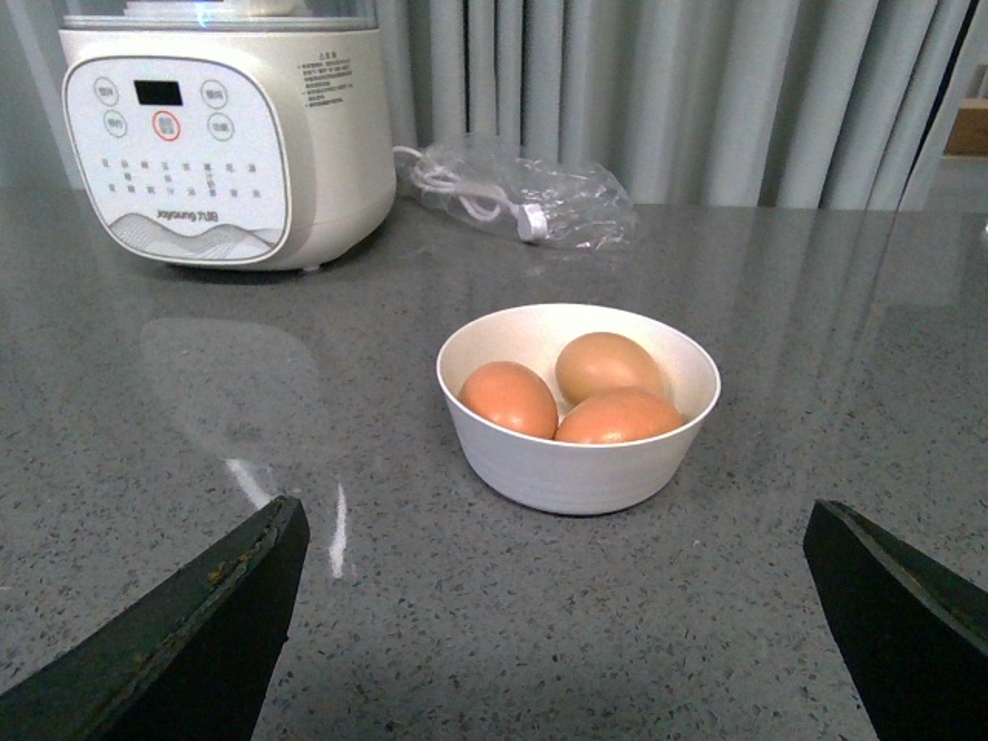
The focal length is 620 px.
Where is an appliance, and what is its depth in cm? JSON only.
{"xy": [227, 122], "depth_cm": 38.6}
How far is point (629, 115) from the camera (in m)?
0.651
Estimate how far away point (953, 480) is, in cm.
27.2
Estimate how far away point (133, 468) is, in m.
0.276
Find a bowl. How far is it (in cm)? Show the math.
Pixel: (547, 474)
Edges: (450, 409), (710, 409)
Size in the image = 710 - 450 = 260 px
Real size ~ 10.3 cm
Distance from the camera = focal length * real size / size in the image = 620 * 10.3 / 260 = 24.6 cm
